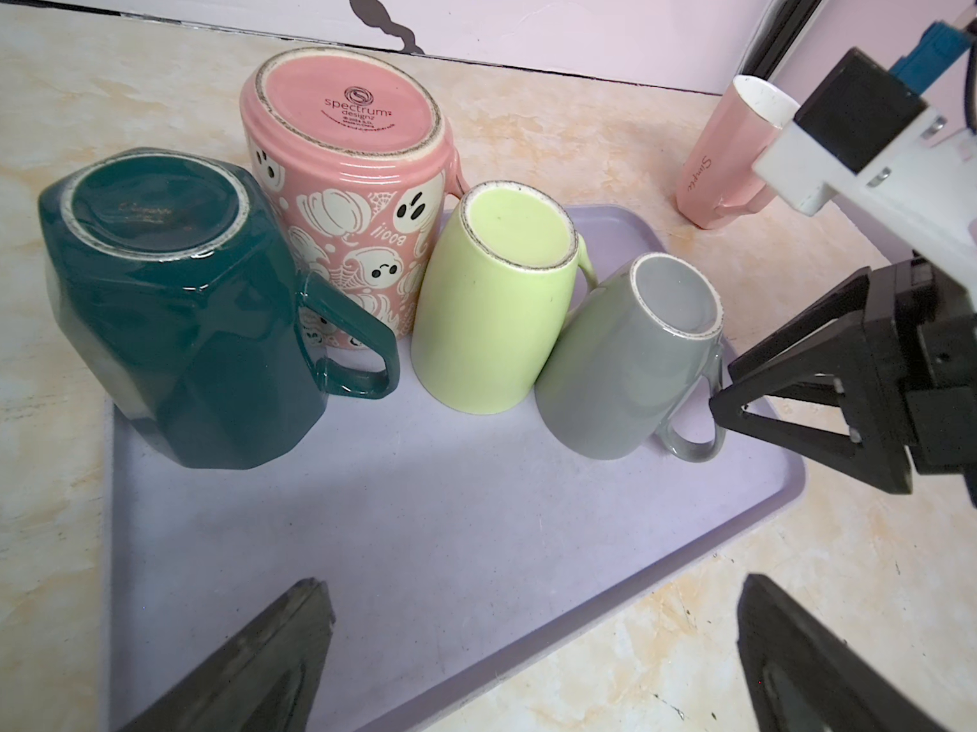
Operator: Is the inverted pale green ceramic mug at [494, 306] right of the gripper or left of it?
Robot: Left
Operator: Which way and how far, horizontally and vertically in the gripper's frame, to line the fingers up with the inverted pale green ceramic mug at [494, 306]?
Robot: 0.6 inches left, 0.9 inches up
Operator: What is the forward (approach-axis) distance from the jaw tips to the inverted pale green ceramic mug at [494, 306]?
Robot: 4.7 inches
